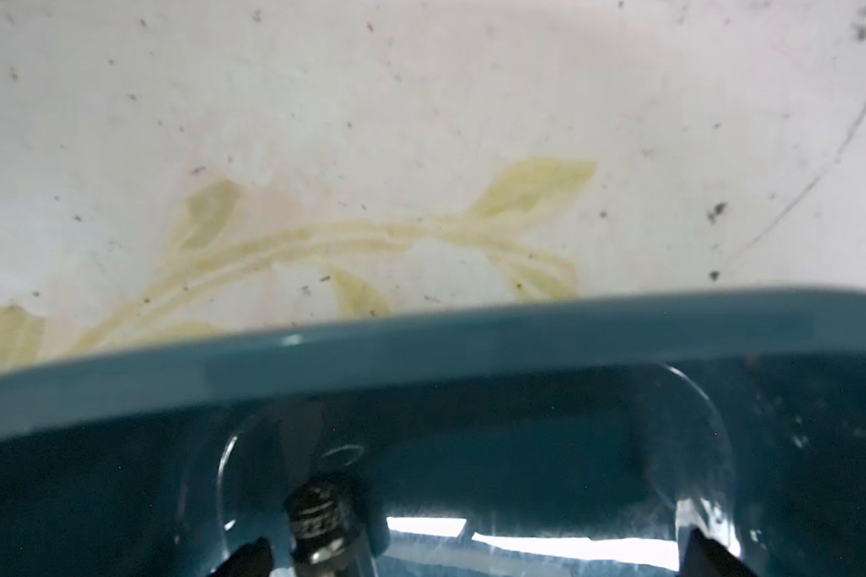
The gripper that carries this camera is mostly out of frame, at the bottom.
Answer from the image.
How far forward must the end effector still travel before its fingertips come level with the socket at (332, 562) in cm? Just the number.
0.7
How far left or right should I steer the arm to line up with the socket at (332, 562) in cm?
left: 3.4
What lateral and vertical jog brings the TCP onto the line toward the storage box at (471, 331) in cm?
left: 0.1 / up: 6.8
